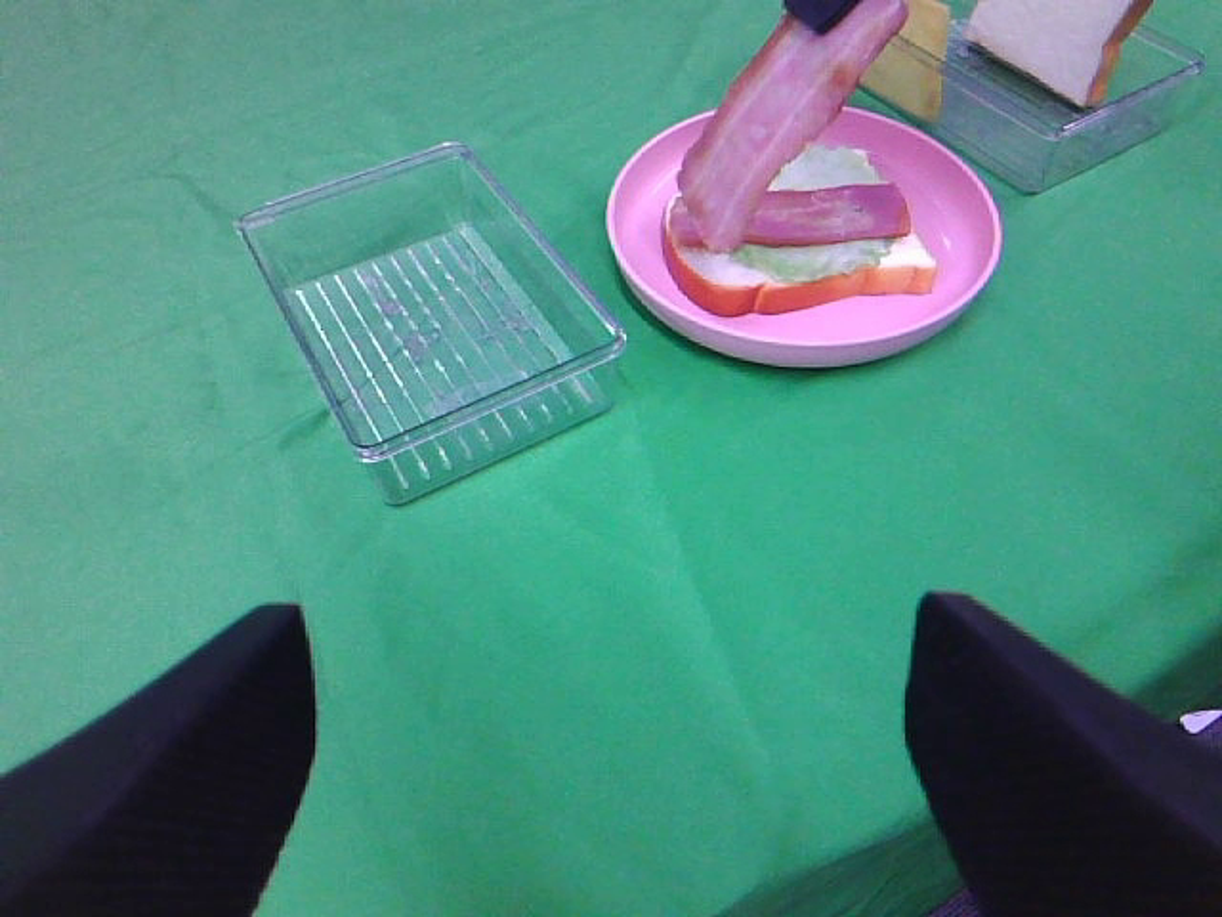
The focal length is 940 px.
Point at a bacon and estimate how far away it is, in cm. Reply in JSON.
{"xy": [799, 77], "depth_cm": 42.6}
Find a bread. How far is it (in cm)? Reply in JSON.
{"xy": [1062, 42], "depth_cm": 61.3}
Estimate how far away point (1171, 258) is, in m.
0.528
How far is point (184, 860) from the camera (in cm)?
8.7
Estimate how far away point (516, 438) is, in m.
0.448
